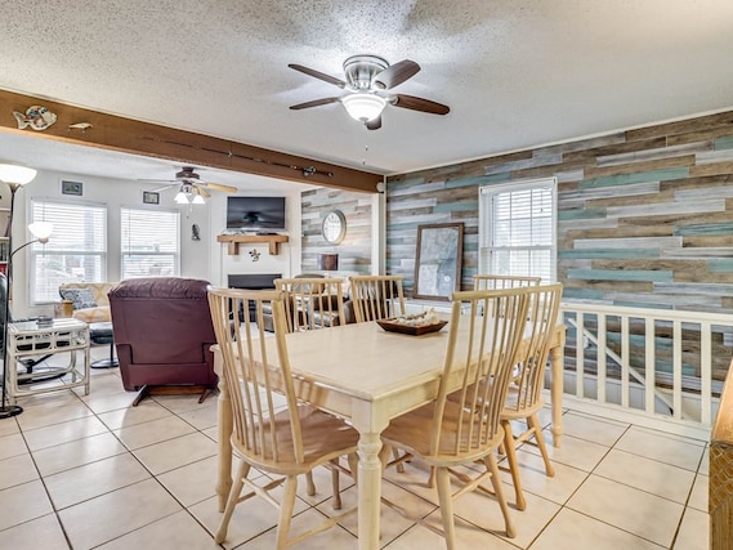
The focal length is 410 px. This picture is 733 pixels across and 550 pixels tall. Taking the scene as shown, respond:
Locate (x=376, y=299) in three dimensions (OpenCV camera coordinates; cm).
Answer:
(8, 19, 308)

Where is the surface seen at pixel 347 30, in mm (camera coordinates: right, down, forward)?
(-101, -1314, 2179)

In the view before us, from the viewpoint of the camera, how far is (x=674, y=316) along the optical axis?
2.87 meters

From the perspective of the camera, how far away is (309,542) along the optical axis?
5.73 ft

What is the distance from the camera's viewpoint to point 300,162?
497 centimetres

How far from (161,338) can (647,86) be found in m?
4.12

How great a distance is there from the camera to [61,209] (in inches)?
240

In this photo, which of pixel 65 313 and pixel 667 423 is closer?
pixel 667 423

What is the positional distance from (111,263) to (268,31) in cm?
575

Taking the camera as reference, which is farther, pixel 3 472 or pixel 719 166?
pixel 719 166

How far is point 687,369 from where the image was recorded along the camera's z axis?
3.44 metres

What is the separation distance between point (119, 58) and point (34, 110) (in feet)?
3.79

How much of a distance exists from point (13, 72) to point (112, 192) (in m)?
4.11

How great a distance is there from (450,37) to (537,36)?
482 millimetres

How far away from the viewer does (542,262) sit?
4448 millimetres

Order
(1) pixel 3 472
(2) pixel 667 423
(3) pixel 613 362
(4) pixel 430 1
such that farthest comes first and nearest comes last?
(3) pixel 613 362
(2) pixel 667 423
(1) pixel 3 472
(4) pixel 430 1

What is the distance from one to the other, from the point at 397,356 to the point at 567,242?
3.17 m

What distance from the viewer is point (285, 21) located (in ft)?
6.96

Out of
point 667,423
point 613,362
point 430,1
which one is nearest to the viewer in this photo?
point 430,1

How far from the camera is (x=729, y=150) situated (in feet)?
10.6

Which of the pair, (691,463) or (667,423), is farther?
(667,423)

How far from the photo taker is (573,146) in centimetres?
407

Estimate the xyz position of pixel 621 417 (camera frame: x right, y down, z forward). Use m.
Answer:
(1.95, 1.09, 3.05)
